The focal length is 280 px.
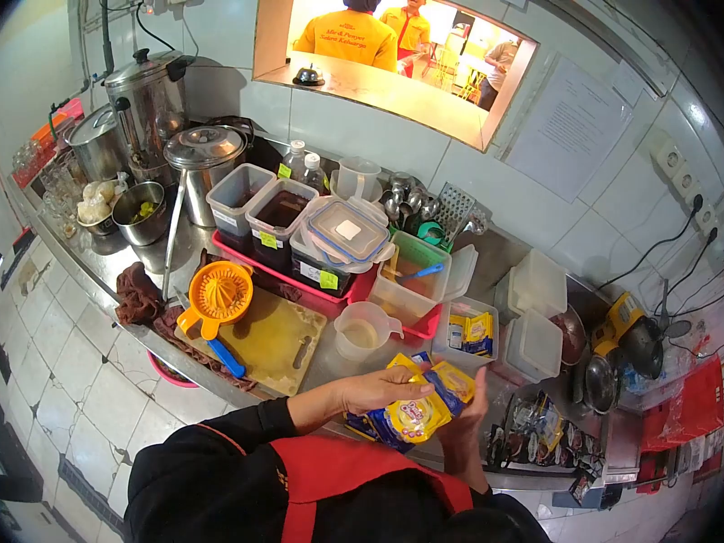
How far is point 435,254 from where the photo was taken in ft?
1.996

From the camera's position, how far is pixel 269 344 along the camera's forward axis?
53.8cm

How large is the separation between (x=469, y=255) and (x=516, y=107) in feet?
1.163

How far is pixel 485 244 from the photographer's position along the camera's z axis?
0.898m

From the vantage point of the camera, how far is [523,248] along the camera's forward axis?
0.654 meters

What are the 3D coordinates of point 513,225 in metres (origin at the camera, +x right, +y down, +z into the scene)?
(0.416, -0.125, 0.677)

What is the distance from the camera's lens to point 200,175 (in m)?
0.569

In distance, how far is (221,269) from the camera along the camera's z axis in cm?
54.7

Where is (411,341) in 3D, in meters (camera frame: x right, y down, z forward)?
(0.118, 0.166, 0.642)

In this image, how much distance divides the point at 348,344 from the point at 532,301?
1.559ft

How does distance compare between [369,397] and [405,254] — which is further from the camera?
[405,254]

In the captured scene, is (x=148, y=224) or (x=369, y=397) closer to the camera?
(x=369, y=397)

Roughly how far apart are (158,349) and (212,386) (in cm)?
15.0

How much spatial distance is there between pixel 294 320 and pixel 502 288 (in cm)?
56.9

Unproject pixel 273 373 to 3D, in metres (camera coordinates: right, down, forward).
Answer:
(-0.172, 0.199, 0.500)

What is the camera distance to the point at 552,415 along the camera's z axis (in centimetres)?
52.5

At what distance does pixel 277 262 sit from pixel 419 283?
13.02 inches

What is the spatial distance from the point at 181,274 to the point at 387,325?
0.487 m

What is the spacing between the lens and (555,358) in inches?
20.67

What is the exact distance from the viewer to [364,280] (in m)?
0.633
